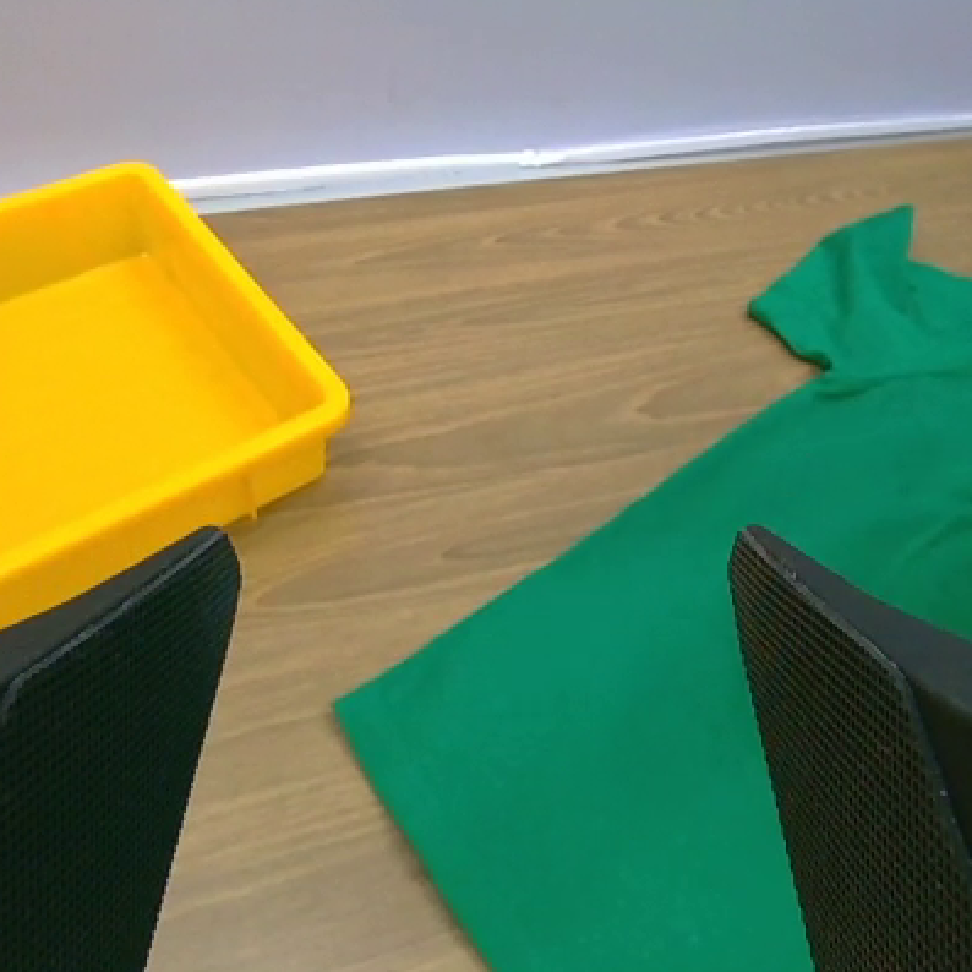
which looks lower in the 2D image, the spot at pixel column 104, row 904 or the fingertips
The spot at pixel column 104, row 904.
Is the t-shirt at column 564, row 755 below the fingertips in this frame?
Yes.
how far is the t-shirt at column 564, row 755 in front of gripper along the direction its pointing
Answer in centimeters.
About 7.6 cm.
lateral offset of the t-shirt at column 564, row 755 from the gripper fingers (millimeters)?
Right by 26 mm.
